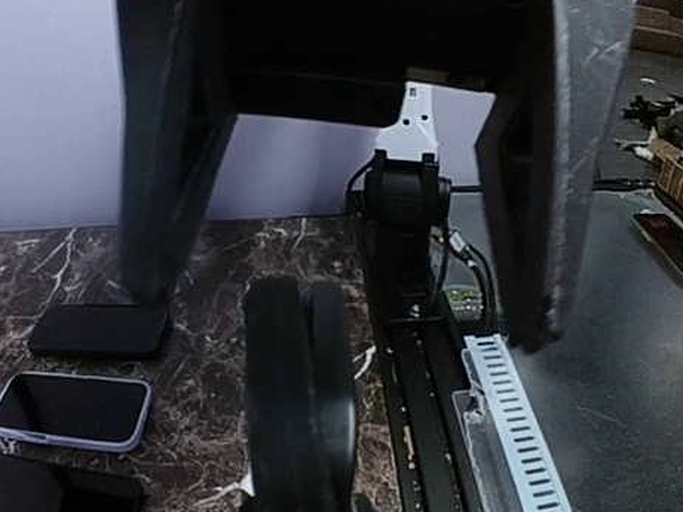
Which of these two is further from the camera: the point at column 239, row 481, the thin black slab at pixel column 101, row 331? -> The thin black slab at pixel column 101, row 331
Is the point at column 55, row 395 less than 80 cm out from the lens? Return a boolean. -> True
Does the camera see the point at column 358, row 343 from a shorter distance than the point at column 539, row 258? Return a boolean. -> False
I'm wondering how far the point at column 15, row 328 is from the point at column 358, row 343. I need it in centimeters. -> Roughly 38.2 cm
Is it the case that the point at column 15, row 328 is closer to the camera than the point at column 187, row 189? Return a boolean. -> False
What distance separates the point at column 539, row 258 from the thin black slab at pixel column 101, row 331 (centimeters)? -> Roughly 48.7 cm
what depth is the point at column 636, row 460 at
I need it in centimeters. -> Roughly 35.6 cm
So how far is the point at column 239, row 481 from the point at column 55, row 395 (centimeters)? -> Roughly 19.1 cm
